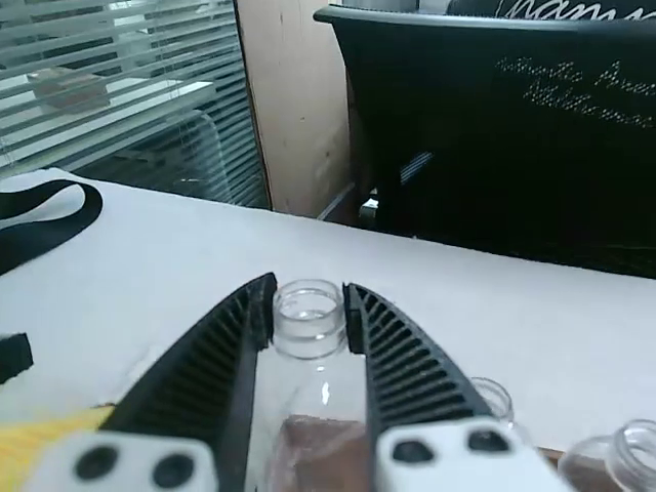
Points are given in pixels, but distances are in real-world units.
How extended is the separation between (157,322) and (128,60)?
25.42 inches

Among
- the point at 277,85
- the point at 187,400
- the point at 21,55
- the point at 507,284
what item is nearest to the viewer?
the point at 187,400

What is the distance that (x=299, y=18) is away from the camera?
0.956 metres

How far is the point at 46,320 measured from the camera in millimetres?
411

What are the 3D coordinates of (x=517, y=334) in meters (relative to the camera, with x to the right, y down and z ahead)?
(0.136, 0.067, 0.352)

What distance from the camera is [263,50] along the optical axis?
90.3 centimetres

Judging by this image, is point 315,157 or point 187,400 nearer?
point 187,400

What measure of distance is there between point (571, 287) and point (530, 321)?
0.065 m

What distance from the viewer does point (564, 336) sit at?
1.132 ft

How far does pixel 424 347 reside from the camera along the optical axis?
10.6cm

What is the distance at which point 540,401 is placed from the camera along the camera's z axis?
0.296 metres

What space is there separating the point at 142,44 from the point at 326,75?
1.292 feet

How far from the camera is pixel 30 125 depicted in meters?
0.741

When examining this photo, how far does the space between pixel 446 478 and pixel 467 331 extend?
0.301 meters

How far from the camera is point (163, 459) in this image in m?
0.073

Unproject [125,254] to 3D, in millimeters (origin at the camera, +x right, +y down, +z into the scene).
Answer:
(-232, 9, 507)

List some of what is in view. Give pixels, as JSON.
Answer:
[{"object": "upright clear plastic bottle", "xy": [309, 321]}]
